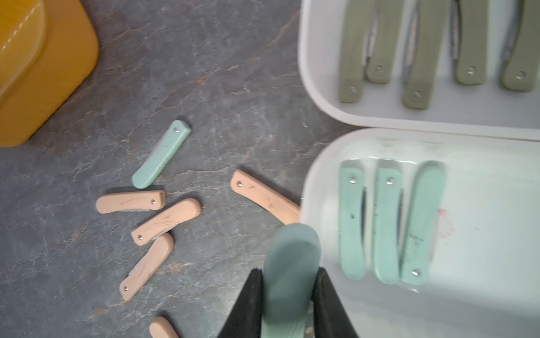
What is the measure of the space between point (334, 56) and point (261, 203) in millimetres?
157

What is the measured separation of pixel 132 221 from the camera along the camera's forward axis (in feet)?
0.933

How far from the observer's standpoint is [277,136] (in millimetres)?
227

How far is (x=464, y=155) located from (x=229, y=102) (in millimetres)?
231

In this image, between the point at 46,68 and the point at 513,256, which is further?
the point at 46,68

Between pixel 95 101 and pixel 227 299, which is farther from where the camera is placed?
pixel 95 101

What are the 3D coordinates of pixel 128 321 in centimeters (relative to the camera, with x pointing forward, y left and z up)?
(29.0, 18.0, -18.1)

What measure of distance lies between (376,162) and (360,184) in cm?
2.5

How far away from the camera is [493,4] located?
167 millimetres

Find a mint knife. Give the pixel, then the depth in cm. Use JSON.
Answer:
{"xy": [291, 245], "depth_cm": 8.2}

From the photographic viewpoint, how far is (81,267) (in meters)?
0.311

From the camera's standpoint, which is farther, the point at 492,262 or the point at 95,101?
the point at 95,101

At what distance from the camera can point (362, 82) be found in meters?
0.200

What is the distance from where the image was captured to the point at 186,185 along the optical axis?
260mm

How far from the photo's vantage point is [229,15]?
24.0cm

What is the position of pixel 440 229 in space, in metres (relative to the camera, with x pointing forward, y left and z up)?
(0.184, -0.153, -0.050)

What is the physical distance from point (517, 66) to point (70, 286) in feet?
1.810

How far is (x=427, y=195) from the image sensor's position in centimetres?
18.2
